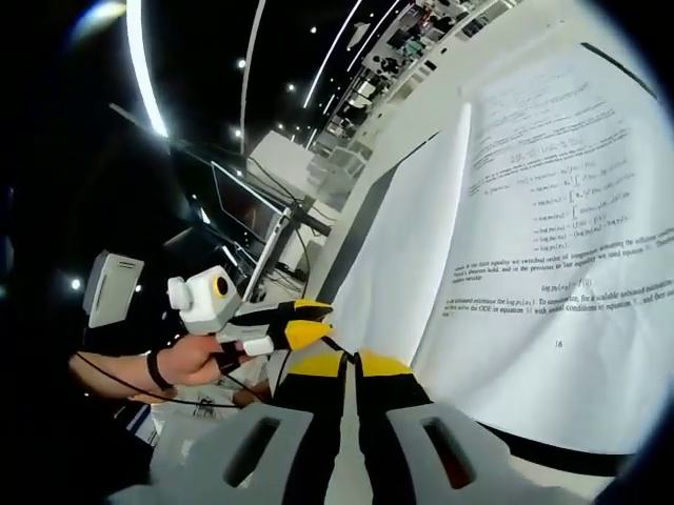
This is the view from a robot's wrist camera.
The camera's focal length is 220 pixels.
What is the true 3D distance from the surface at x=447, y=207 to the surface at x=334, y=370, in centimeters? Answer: 14.3 cm.
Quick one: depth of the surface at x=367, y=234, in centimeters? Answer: 33.0 cm.
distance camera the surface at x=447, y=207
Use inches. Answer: 6.3 in.
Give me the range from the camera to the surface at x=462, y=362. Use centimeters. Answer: 8.4 cm.
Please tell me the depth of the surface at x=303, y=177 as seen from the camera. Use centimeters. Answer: 417.6 cm.
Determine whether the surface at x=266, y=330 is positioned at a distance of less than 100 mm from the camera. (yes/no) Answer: No.
